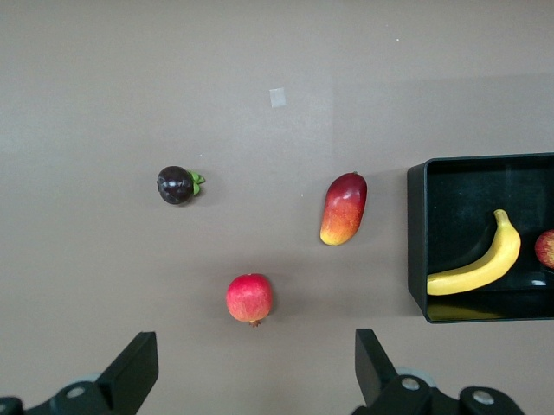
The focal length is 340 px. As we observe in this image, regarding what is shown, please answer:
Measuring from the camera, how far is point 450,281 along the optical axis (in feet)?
1.784

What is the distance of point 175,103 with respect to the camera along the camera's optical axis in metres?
0.562

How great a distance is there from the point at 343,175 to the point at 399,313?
0.268 metres

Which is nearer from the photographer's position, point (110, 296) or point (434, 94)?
point (434, 94)

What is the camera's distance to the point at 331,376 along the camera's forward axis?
1.999ft

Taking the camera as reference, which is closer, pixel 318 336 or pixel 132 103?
pixel 132 103

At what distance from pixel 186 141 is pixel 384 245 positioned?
0.383m

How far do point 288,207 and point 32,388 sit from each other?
598mm

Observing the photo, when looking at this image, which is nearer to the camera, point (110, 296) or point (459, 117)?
point (459, 117)

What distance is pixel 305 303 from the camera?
59.5cm

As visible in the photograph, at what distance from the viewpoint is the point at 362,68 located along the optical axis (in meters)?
0.545

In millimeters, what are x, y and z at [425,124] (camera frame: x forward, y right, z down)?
(553, 241, -143)

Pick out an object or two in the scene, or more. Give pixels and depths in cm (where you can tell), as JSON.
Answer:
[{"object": "dark-red mango", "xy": [344, 209], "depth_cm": 52.1}, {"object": "banana", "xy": [480, 270], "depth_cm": 54.2}, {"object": "red pomegranate", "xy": [249, 298], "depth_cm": 53.1}, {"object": "dark purple mangosteen", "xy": [176, 184], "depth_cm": 52.1}, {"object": "box", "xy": [416, 242], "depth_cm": 52.6}, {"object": "apple", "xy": [545, 249]}]

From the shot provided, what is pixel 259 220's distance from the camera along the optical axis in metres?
0.580

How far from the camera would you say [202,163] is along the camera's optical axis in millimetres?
572

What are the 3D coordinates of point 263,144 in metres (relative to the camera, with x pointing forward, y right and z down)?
(0.564, -0.027, -0.112)

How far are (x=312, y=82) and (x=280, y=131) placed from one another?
96 millimetres

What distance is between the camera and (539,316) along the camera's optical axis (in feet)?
1.604
